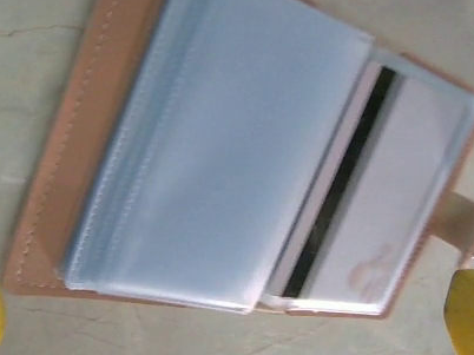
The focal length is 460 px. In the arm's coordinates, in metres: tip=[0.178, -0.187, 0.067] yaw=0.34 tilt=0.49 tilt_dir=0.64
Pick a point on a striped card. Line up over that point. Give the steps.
Striped card: pixel (343, 179)
Going straight down, the gripper lands at: (155, 210)
Gap right in the image ≈ 0.066 m
Gap up in the image ≈ -0.005 m, after correcting for the viewing angle (in raw pixels, the point is above the landing spot)
Image right, in the arm's axes = (cos(yaw), sin(yaw)) = (cos(0.34), sin(0.34)) = (0.943, 0.333)
Image up, in the arm's axes = (-sin(yaw), cos(yaw)) = (-0.333, 0.943)
Move = gap right × image right + gap up × image up = 0.066 × (0.943, 0.333) + (-0.005) × (-0.333, 0.943) = (0.064, 0.017) m
Target = tip + move = (0.178, -0.187) + (0.064, 0.017) = (0.242, -0.170) m
Distance to move = √(0.064² + 0.017²) = 0.066 m
Lined up already (within 0.02 m)? 0.066 ≥ 0.02, so no
